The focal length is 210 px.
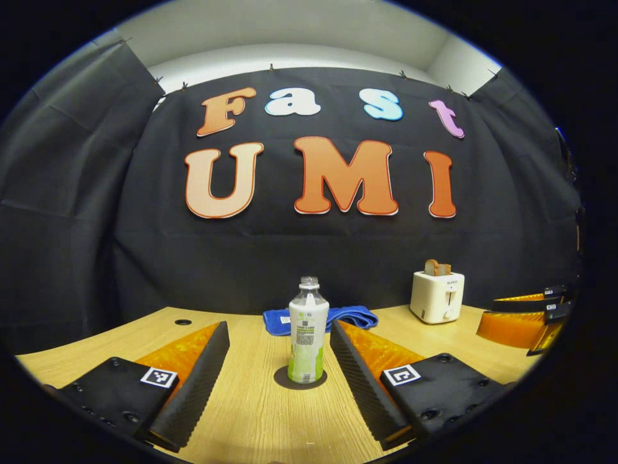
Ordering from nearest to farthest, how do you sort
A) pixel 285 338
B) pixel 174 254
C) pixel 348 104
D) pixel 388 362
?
pixel 388 362
pixel 285 338
pixel 174 254
pixel 348 104

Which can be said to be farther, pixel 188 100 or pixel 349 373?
pixel 188 100

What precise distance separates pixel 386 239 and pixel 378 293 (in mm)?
223

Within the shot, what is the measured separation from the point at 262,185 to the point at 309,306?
0.510m

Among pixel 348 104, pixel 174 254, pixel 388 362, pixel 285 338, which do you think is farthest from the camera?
pixel 348 104

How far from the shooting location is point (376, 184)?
67.9cm

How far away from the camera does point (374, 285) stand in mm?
688

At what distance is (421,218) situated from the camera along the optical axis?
0.685m

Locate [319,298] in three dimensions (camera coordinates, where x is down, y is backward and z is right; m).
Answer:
(0.111, -0.293, 0.018)

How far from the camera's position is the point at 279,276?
0.651 meters

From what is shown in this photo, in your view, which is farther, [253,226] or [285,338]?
[253,226]

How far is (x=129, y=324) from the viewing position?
37.0 cm

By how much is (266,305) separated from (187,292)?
300mm

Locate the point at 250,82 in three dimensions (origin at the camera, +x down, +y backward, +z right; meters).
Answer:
(-0.971, -0.843, -0.280)

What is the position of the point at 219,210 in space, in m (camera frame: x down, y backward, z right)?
(-0.084, -0.642, -0.300)

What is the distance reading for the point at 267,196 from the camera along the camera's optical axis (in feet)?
2.153

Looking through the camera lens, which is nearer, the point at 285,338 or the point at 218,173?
the point at 285,338

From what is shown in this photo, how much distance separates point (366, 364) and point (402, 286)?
709mm

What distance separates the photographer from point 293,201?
2.153 feet

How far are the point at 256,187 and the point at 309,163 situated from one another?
20.3 cm

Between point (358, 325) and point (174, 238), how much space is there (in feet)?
2.286

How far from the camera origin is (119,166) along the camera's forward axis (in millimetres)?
555

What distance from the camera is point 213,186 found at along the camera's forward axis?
658mm
